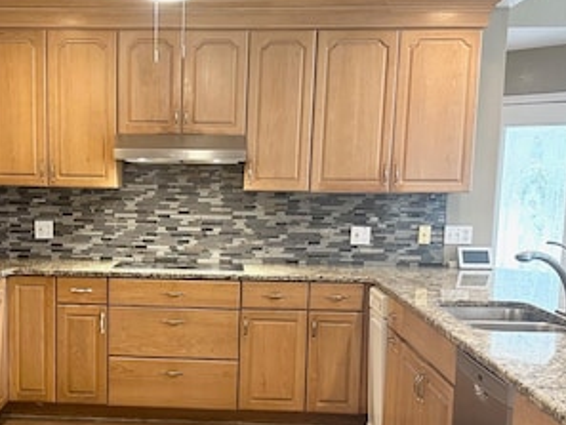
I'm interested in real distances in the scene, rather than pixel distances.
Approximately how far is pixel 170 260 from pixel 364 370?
1.37 m

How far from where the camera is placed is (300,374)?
4324mm

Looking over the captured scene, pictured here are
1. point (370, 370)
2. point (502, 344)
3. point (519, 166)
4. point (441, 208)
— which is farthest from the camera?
point (519, 166)

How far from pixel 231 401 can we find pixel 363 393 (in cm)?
73

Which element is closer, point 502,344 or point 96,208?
point 502,344

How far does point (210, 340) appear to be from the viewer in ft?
14.1

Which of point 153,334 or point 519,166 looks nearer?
point 153,334

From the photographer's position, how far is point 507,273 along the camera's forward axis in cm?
451

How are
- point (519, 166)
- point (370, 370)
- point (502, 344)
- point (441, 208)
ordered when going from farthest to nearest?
point (519, 166) → point (441, 208) → point (370, 370) → point (502, 344)

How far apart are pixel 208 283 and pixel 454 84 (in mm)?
1772

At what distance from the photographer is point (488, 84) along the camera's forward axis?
483cm

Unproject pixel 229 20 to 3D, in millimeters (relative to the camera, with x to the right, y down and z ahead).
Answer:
(-315, -1079, 4496)

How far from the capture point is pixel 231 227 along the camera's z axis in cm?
484

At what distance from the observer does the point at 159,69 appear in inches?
177

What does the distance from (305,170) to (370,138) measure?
1.32 feet

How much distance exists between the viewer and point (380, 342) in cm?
396

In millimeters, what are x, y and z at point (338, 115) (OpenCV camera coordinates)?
(296, -542, 4577)

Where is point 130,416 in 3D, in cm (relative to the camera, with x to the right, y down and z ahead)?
(-89, 120, 437)

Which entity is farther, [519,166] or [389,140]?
[519,166]

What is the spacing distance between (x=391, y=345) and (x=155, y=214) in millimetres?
1794

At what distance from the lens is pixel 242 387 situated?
432 centimetres

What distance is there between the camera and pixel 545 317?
3.20 metres

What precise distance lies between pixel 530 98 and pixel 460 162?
7.91ft
